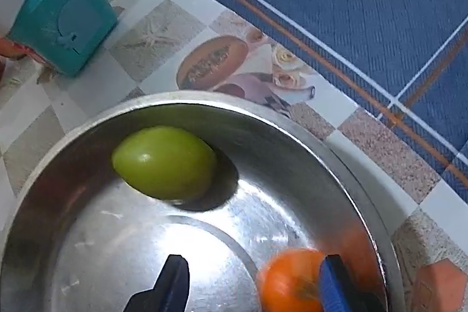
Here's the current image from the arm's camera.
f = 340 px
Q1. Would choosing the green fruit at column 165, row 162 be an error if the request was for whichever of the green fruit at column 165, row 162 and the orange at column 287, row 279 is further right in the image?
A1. yes

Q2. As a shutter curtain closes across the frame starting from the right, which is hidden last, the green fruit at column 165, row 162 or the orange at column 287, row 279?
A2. the green fruit

